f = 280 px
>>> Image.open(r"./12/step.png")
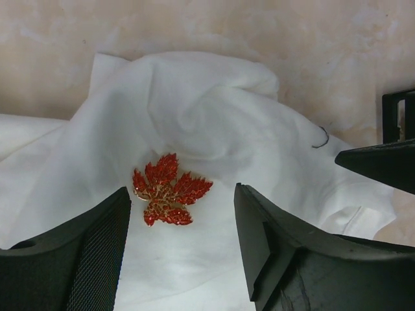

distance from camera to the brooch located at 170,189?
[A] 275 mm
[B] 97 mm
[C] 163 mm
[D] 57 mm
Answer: C
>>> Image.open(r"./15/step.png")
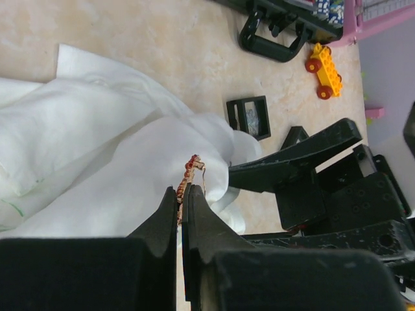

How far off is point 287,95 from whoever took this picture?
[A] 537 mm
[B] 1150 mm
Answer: A
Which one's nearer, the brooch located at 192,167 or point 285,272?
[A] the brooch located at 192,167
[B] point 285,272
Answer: B
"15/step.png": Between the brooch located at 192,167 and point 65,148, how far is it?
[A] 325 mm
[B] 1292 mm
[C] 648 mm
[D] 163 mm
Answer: D
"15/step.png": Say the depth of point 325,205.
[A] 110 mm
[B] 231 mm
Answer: B
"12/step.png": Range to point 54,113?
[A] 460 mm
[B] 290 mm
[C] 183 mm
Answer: C
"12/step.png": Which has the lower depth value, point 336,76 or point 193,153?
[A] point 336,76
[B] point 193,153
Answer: B
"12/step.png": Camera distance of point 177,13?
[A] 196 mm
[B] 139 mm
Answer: A
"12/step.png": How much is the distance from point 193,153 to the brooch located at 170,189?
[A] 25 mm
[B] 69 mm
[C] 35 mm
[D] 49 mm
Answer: A
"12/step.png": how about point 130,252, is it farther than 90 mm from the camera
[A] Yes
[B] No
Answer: A
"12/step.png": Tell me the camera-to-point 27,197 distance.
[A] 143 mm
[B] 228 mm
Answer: A
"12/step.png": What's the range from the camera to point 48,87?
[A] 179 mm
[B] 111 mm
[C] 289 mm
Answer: A
